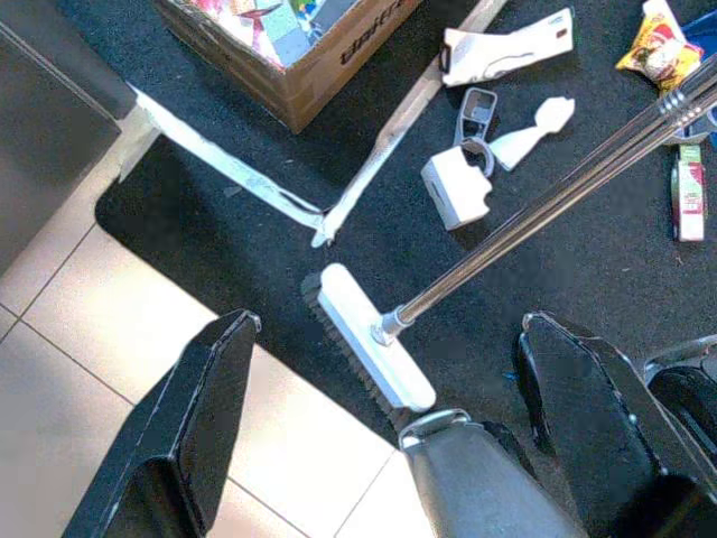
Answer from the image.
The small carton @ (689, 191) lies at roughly 27.4 in from the camera.
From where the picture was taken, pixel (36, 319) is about 25.9 in away.
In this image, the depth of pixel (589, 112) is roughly 28.1 in.
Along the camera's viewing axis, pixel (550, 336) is 3.8 in out.
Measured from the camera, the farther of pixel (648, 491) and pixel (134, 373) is pixel (134, 373).
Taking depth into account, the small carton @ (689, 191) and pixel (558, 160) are 8.2 in apart.
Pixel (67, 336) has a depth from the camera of 25.8 in.
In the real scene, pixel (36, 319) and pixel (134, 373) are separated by 6.5 in, point to point.
